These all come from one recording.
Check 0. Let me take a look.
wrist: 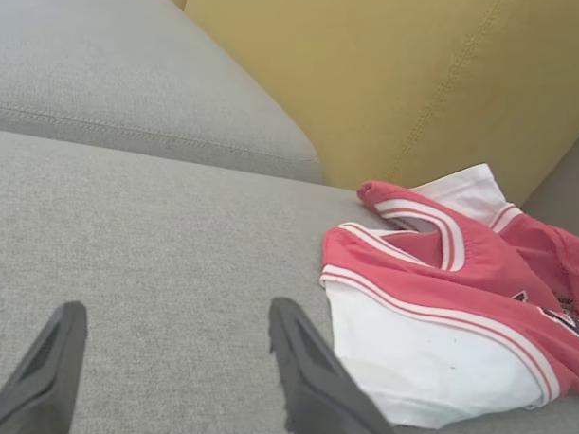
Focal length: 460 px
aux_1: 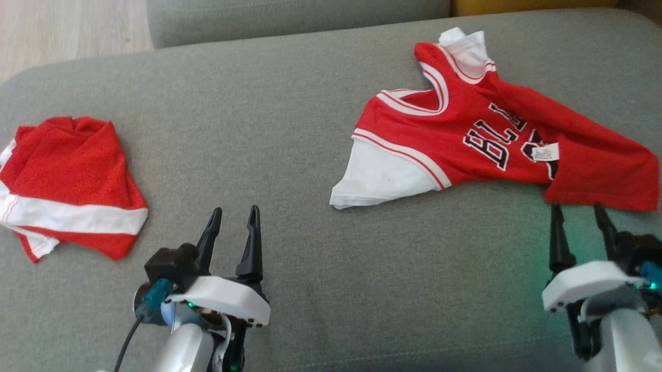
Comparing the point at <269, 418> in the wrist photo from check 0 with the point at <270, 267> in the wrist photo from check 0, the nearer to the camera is the point at <269, 418> in the wrist photo from check 0.
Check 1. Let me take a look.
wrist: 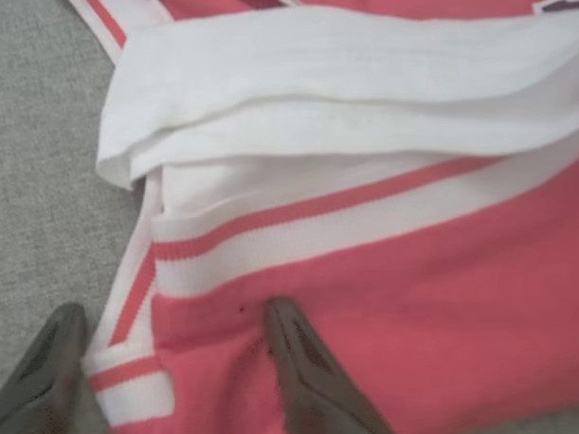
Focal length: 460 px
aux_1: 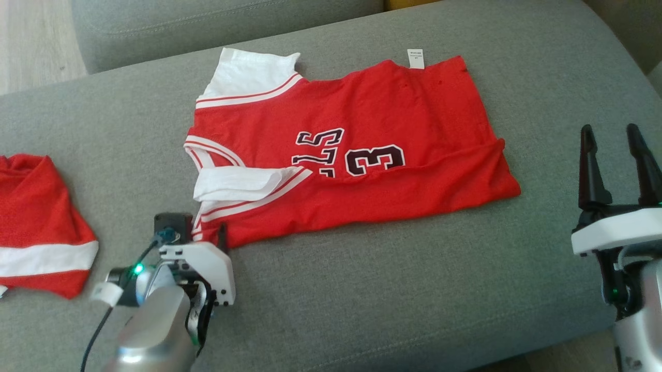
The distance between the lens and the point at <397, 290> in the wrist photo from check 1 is 106 mm.
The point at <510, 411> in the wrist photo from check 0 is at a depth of 285 mm.
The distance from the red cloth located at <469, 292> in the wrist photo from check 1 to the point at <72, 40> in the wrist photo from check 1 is 127 mm.
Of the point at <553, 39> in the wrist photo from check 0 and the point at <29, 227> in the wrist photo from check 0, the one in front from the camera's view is the point at <29, 227> in the wrist photo from check 0.
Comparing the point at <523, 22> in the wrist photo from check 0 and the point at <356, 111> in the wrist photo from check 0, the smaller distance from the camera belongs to the point at <523, 22> in the wrist photo from check 0.
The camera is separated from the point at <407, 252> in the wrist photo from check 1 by 107 mm.
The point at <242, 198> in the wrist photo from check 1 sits 100 mm from the camera.
